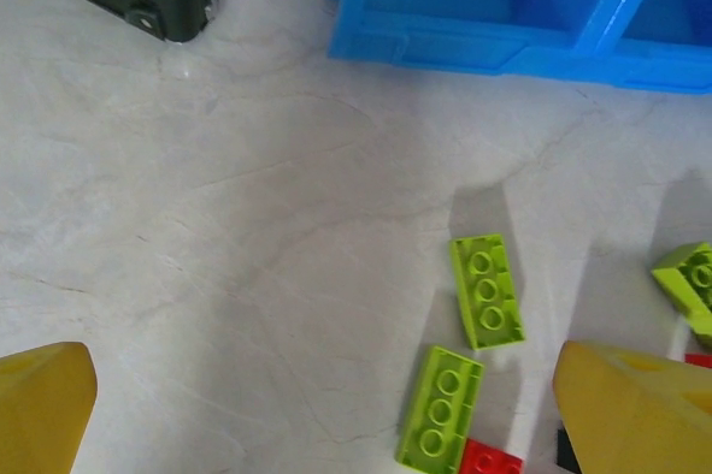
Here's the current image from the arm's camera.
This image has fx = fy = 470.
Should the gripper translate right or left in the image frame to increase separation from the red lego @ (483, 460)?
left

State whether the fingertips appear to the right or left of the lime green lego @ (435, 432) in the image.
left

